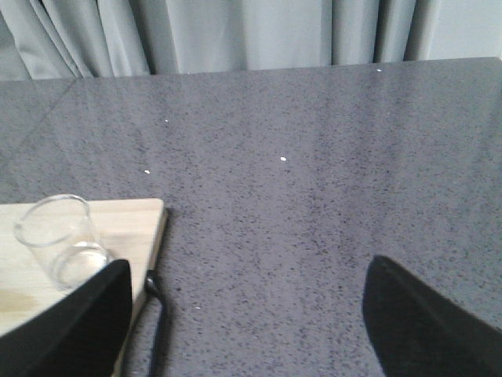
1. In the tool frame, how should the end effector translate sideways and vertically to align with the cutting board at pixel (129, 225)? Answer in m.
Left: 0.107 metres / down: 0.086 metres
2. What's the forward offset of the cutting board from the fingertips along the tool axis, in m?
0.207 metres
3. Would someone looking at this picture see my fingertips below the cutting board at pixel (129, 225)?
Yes
